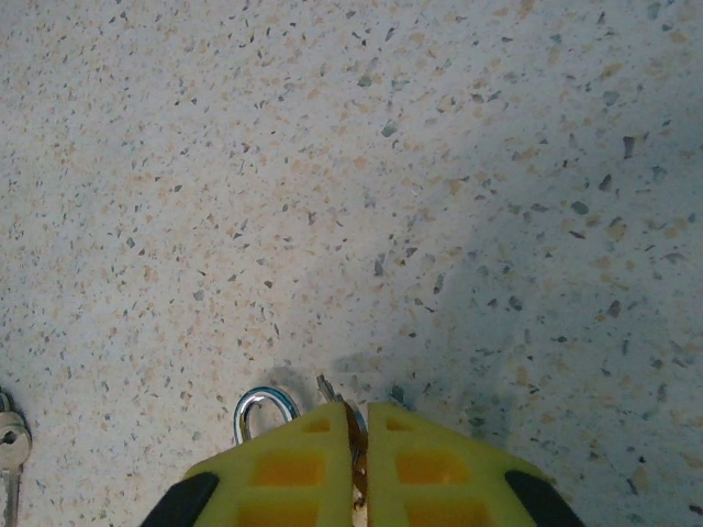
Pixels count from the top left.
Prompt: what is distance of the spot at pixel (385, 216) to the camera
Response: 11.2 cm

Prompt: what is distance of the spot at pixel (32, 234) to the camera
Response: 18.5 cm

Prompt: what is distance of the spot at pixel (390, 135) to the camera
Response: 11.4 cm

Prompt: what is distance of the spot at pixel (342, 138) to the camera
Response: 12.1 cm

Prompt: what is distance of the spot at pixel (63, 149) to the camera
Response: 18.2 cm

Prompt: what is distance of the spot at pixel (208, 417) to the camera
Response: 13.0 cm

